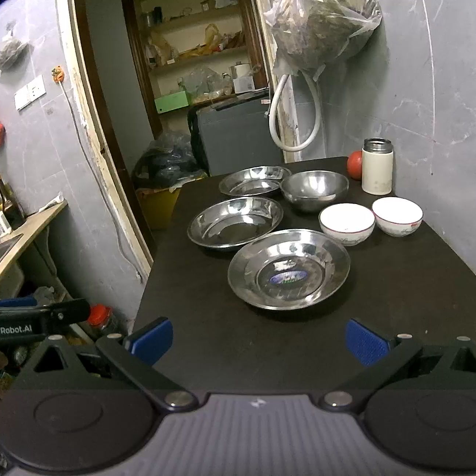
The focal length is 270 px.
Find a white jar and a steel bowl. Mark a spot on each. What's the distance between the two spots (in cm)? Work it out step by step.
White jar: pixel (378, 151), depth ≈ 45.8 cm
Steel bowl: pixel (287, 270), depth ≈ 37.5 cm
Offset in the image plane ≈ 28.9 cm
Depth offset = 45.8 - 37.5 = 8.3 cm
Straight-line distance = √(offset in the image plane² + depth offset²) = √(28.9² + 8.3²) = 30.1 cm
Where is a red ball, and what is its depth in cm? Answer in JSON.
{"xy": [354, 162], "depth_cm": 54.8}
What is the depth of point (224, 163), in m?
1.309
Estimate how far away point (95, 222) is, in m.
1.007
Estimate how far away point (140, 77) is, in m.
1.592
